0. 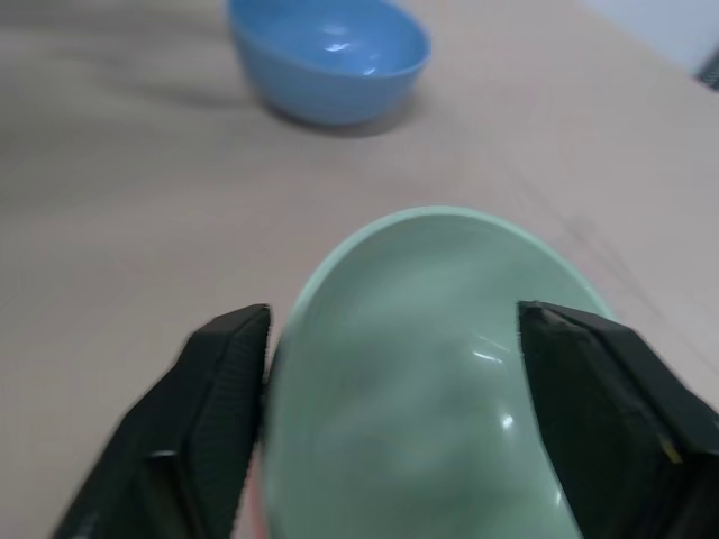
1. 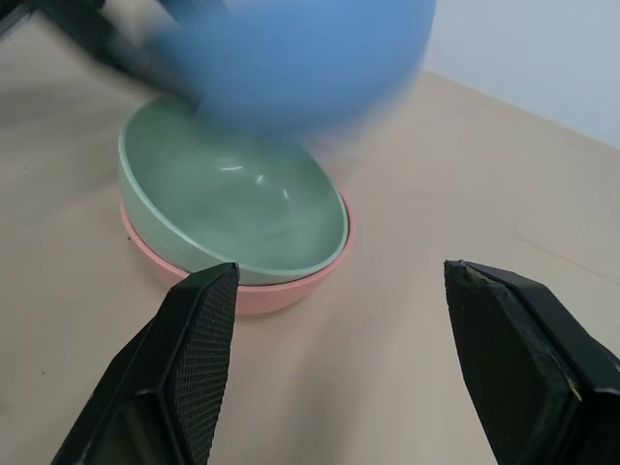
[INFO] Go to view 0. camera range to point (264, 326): 8.9 centimetres
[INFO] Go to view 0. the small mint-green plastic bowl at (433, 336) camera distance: 13.6 centimetres
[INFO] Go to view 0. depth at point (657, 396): 6.1 centimetres
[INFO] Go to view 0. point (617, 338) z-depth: 7.2 centimetres
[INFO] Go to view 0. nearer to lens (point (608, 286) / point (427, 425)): Point (427, 425)
